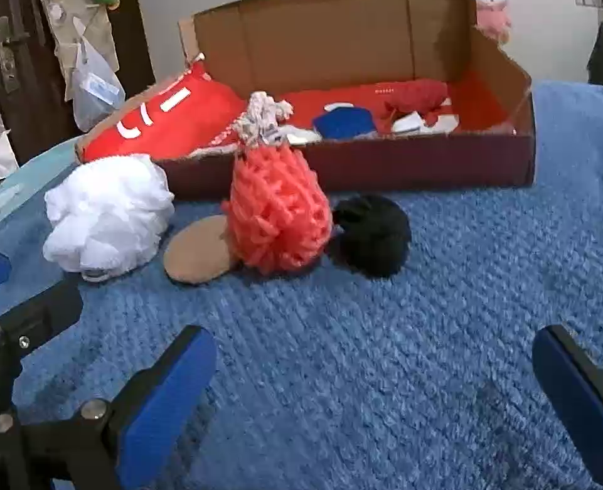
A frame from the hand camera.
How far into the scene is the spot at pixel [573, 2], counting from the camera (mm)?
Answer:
856
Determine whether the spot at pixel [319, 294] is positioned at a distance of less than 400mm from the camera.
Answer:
Yes.
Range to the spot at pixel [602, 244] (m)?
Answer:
0.158
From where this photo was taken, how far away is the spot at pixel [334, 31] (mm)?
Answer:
411
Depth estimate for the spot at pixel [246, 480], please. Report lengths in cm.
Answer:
11.6
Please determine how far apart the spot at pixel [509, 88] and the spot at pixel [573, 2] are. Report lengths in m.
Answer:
1.205
